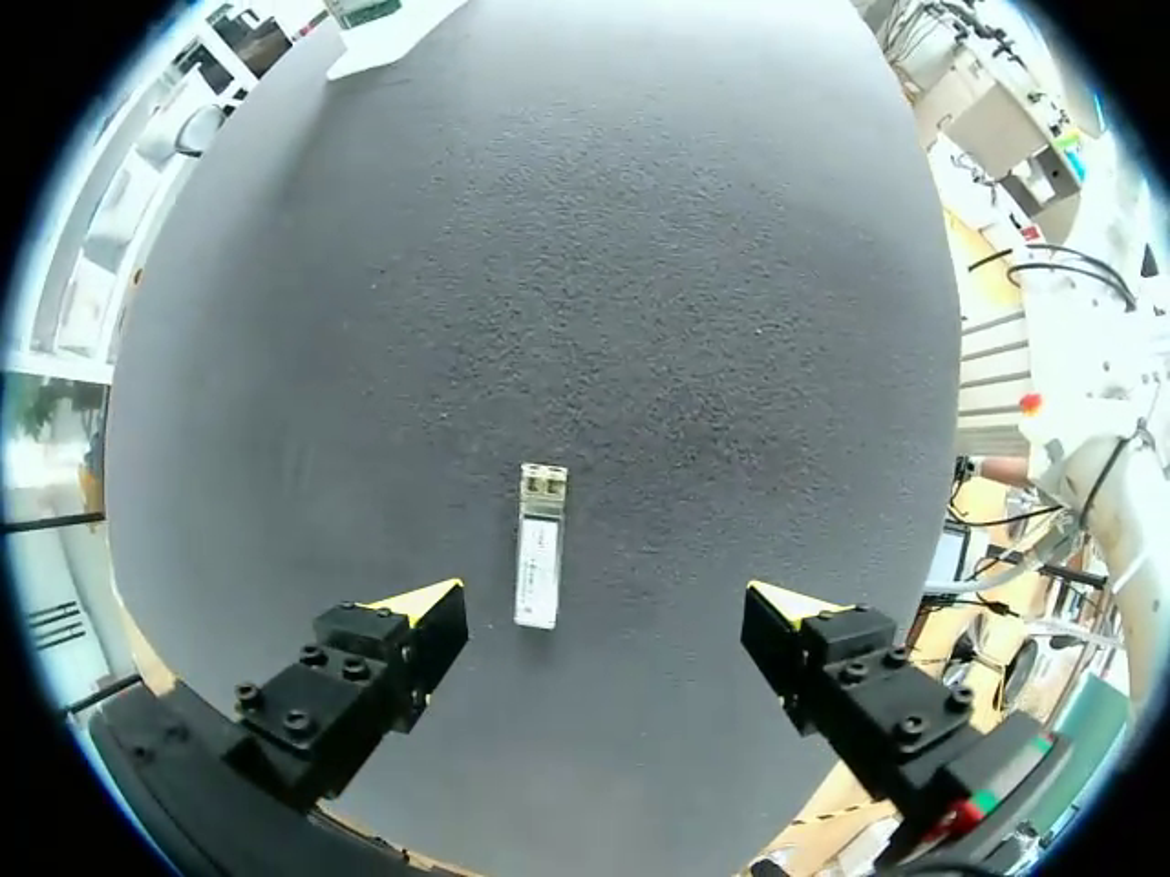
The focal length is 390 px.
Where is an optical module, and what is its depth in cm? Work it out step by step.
Pixel: (540, 570)
Opposite edges: (517, 544), (561, 548)
Span in the image = sqrt((561 - 517)^2 + (548 - 544)^2) = 44 px
Real span: about 1.4 cm
Distance = focal length * real span / span in the image = 390 * 1.4 / 44 = 12.4 cm
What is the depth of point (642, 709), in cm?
12.3
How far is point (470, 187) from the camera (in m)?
0.130
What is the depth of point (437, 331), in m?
0.128
